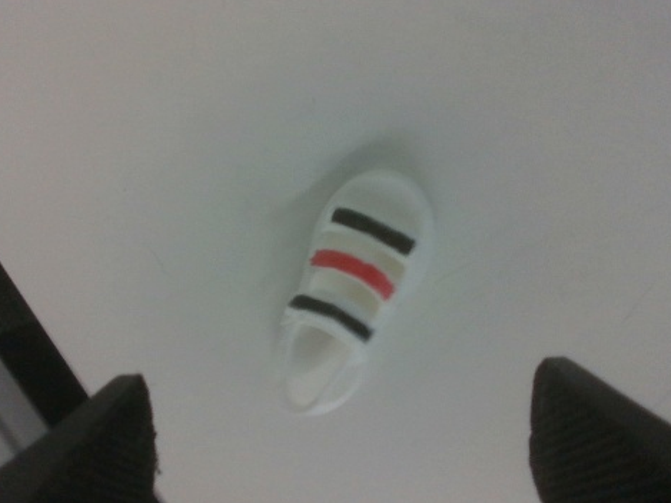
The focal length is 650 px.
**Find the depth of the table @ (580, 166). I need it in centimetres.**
29.6 cm

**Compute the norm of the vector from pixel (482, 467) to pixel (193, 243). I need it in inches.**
7.4 in

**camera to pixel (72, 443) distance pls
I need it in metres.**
0.090 m

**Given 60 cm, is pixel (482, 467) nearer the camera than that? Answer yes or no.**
yes

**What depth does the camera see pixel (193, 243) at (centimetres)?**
34.8 cm

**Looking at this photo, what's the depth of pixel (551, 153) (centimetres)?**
29.9 cm

